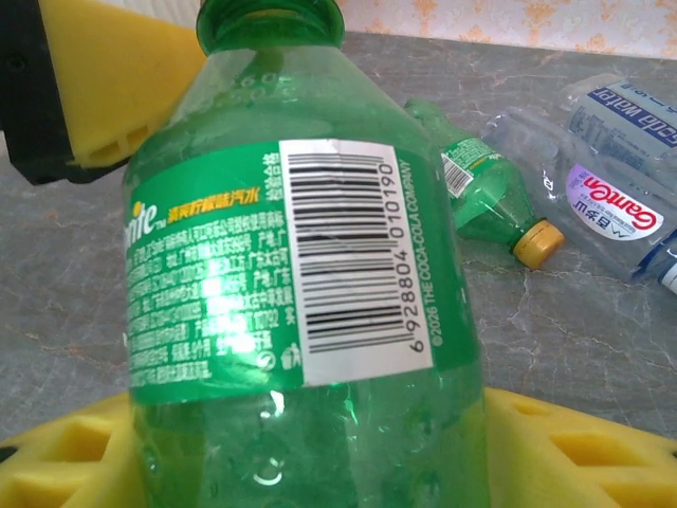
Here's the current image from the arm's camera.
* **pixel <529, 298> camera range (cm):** 26.9
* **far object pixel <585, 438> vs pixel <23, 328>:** pixel <23, 328>
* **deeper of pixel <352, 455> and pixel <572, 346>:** pixel <572, 346>
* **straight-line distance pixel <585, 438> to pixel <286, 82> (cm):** 7.8
